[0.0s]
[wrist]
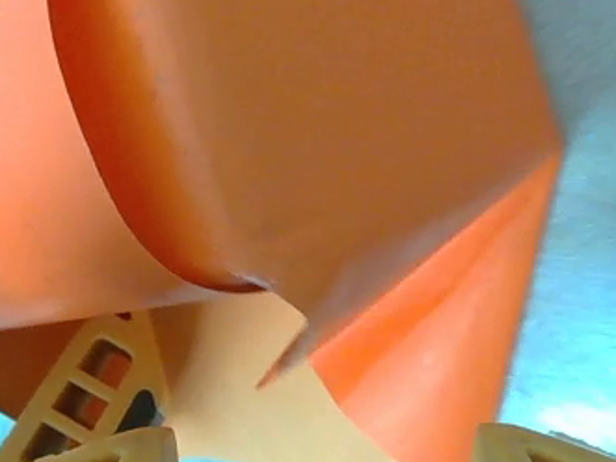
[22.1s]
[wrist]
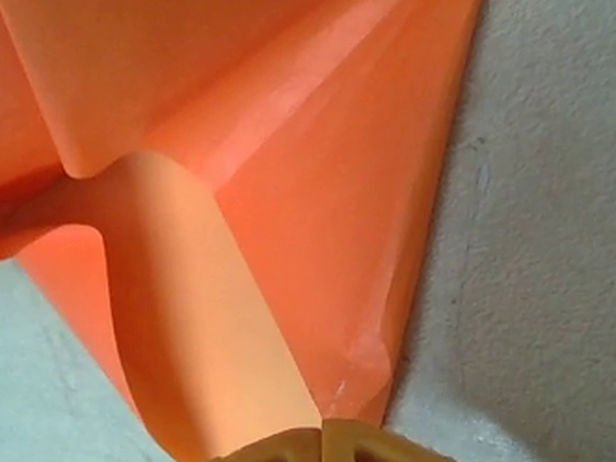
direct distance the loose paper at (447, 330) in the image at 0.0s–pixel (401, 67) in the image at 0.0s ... 6 cm
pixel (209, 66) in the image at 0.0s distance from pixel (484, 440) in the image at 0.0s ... 5 cm
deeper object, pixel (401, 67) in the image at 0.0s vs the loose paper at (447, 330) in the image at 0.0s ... the loose paper at (447, 330) in the image at 0.0s
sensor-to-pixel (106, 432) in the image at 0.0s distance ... 16 cm
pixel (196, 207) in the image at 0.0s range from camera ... 8 cm
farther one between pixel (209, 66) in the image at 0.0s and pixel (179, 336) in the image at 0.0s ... pixel (179, 336) in the image at 0.0s
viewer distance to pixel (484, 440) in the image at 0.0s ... 9 cm
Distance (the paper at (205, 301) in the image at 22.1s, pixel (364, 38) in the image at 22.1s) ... 6 cm
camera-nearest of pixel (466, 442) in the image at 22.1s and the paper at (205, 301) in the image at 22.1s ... pixel (466, 442) in the image at 22.1s
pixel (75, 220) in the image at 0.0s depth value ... 9 cm
